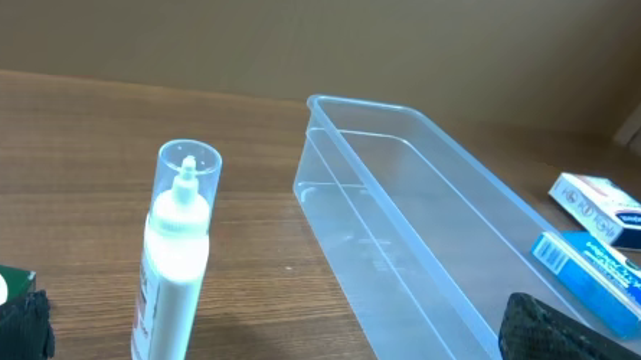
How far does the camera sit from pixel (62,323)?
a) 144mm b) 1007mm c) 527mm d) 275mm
d
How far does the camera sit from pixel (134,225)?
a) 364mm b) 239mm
a
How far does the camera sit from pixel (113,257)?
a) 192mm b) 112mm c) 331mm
c
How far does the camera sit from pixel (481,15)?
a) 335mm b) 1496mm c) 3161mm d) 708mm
d
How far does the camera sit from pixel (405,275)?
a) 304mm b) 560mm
a
